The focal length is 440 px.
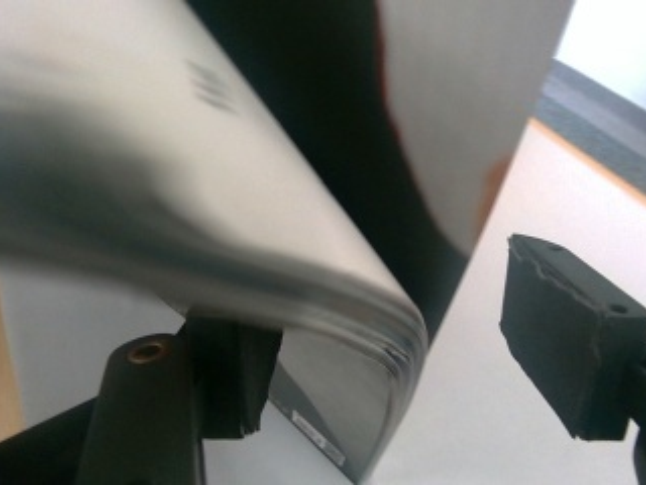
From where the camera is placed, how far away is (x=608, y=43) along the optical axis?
1.55 metres

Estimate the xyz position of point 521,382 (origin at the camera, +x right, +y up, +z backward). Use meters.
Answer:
(0.131, -0.092, -0.278)

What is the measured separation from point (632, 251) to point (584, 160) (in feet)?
0.41

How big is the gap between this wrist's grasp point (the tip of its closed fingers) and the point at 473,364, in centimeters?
20.8

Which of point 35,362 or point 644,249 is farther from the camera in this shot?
point 644,249

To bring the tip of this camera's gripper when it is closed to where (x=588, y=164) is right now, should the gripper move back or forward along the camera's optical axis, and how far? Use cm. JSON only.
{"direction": "forward", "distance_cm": 31.8}

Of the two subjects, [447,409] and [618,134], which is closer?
[447,409]

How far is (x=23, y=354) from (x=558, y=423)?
34.0 cm

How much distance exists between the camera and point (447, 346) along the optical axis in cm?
29.5

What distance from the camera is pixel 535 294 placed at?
0.08m

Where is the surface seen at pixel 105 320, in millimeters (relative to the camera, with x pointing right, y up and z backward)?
(-146, -53, -308)

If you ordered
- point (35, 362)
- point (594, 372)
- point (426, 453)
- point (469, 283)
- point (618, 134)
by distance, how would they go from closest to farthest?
point (594, 372) < point (426, 453) < point (35, 362) < point (469, 283) < point (618, 134)

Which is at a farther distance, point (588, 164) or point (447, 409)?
point (588, 164)

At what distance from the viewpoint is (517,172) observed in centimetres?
41.7

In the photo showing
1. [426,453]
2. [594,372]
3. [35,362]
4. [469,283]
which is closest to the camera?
[594,372]

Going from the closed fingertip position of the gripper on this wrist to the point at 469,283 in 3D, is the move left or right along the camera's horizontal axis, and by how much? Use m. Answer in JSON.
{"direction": "right", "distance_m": 0.095}

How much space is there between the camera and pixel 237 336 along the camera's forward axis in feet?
0.24

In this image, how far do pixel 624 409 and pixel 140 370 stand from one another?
0.08 m

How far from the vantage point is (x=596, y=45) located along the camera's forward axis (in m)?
1.60

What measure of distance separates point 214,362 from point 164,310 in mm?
260

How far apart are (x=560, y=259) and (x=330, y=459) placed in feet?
0.67

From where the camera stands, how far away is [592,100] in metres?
1.66

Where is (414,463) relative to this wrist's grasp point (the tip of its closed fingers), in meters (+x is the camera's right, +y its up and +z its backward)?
(0.035, -0.121, -0.137)

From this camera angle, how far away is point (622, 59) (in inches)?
60.27

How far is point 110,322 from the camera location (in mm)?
307

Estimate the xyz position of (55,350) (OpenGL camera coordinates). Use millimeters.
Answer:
(-171, -69, -293)

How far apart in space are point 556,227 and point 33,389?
1.321 feet
